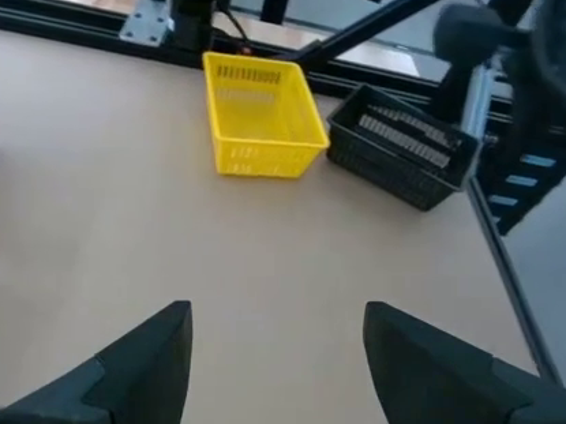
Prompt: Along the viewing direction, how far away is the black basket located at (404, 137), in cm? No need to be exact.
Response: 56 cm from the camera.

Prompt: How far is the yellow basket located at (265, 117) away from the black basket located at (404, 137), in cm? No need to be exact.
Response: Roughly 18 cm.

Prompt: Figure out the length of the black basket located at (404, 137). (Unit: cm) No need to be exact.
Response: My estimate is 17 cm.

